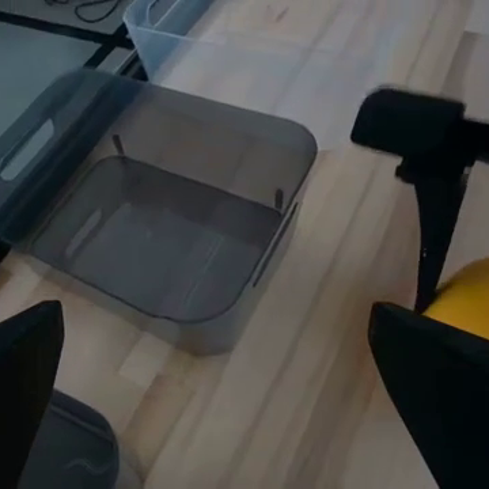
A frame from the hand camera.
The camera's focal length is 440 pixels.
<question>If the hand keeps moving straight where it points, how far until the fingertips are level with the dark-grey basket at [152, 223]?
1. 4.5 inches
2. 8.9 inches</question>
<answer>2</answer>
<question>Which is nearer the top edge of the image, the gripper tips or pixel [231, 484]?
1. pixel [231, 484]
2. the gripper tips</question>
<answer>2</answer>
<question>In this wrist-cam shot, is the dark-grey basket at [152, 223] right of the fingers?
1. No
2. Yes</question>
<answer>1</answer>
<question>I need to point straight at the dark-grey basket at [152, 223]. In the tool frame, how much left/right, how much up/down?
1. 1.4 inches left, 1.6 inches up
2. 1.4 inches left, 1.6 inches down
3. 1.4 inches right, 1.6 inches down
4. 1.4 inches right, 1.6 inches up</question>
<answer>2</answer>
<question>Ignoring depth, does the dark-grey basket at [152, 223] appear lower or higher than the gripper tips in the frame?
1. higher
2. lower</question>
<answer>1</answer>
